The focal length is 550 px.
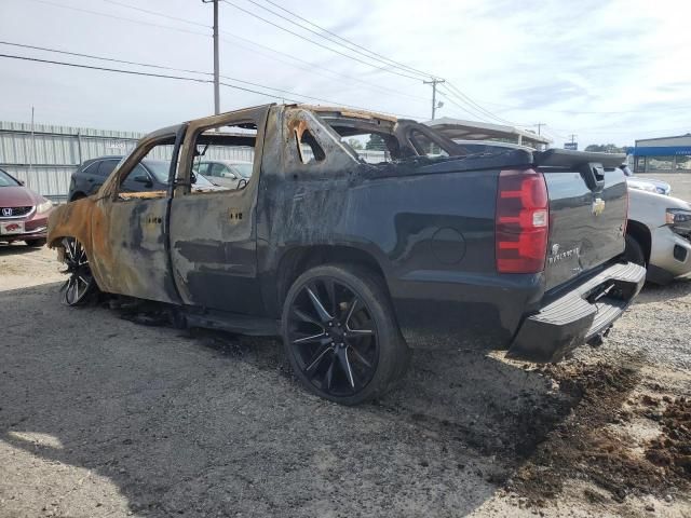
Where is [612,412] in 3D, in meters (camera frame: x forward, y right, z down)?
(3.28, 1.60, 0.92)

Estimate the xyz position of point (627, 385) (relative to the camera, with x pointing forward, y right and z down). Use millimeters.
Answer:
(3670, 1890, 849)

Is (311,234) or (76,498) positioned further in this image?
(311,234)

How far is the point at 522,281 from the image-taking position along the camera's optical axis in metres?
2.67

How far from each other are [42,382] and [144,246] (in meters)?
1.31

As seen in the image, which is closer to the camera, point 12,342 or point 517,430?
point 517,430

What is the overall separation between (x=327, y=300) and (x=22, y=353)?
276 cm

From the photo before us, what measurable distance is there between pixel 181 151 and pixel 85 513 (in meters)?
2.78

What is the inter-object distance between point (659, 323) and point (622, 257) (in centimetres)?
136

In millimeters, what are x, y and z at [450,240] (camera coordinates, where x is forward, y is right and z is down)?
(2822, 542, -97)

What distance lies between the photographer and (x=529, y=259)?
105 inches

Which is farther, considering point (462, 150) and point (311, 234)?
point (462, 150)

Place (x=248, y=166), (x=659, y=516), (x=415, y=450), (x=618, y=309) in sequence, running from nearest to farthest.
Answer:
1. (x=659, y=516)
2. (x=415, y=450)
3. (x=618, y=309)
4. (x=248, y=166)

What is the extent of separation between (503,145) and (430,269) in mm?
6687

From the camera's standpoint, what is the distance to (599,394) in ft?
11.6

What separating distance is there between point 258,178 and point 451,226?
1501 mm

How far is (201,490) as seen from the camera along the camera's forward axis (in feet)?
8.40

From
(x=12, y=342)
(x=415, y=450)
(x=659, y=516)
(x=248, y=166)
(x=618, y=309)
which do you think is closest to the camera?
(x=659, y=516)

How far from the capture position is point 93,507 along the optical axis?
2445mm

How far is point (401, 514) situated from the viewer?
7.82ft

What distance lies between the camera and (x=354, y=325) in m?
3.41

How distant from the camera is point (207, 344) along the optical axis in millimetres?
4660

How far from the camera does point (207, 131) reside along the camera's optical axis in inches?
176
